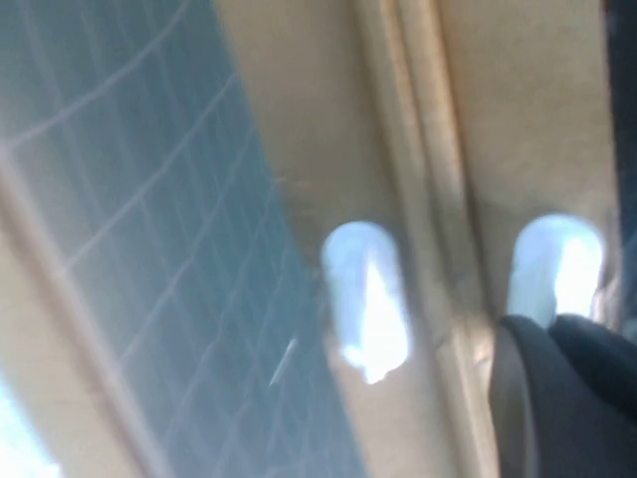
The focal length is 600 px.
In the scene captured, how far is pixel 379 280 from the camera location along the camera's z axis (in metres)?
0.140

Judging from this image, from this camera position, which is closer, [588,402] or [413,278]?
[588,402]

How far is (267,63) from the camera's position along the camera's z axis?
0.129 m

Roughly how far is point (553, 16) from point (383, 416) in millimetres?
106

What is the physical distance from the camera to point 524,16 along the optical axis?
11.4 centimetres

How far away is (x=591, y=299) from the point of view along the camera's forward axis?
12.8 cm

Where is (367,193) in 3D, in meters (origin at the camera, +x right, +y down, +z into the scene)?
(0.013, -0.012, 0.135)

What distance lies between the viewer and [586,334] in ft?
0.342

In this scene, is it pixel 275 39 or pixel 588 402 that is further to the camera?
pixel 275 39

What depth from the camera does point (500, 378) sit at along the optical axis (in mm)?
108

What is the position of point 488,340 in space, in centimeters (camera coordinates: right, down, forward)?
(4.2, 2.2, 14.4)

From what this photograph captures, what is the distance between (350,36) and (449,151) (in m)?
0.031

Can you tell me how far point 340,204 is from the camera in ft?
0.454

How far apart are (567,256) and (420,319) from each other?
0.124 feet

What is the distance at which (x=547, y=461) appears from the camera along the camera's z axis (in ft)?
0.218

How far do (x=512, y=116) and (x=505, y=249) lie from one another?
0.030m

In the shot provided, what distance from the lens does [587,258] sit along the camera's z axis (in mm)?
124

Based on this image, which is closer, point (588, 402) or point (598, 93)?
point (588, 402)

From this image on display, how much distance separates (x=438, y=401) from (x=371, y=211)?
55 mm

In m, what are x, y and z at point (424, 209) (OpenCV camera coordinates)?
(0.025, -0.008, 0.132)
